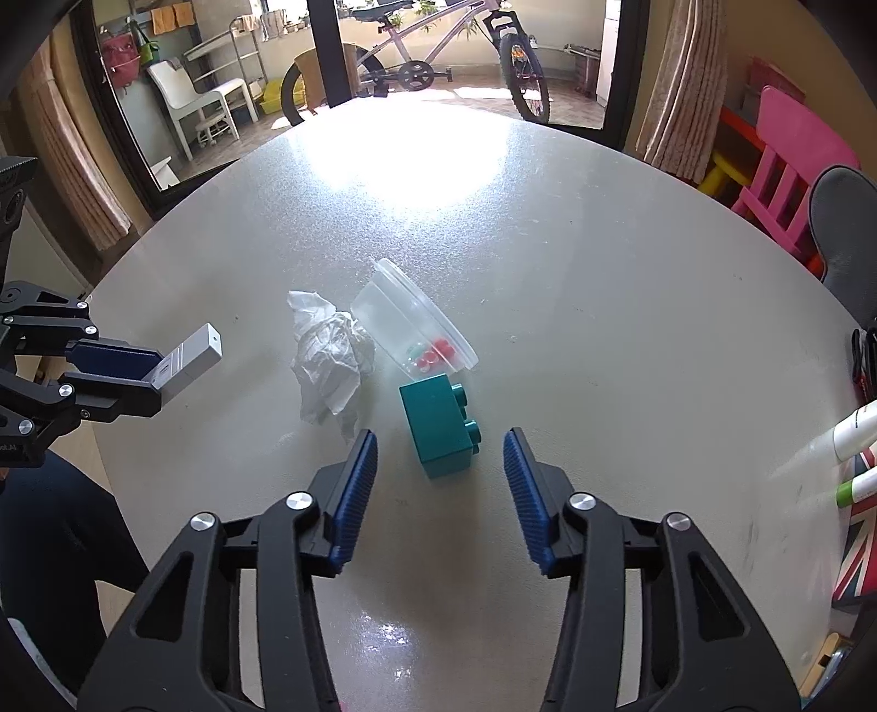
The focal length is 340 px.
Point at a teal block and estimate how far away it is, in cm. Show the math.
Location: (445, 438)
Edge pixels: (411, 434), (465, 418)
Size in pixels = sqrt((465 - 411)^2 + (434 - 418)^2) = 56 px
Actual size ≈ 2.0 cm
Distance = focal length * actual size / size in pixels = 340 * 2.0 / 56 = 12.1 cm
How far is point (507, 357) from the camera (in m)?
0.166
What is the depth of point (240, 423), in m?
0.156
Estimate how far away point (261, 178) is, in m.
0.305
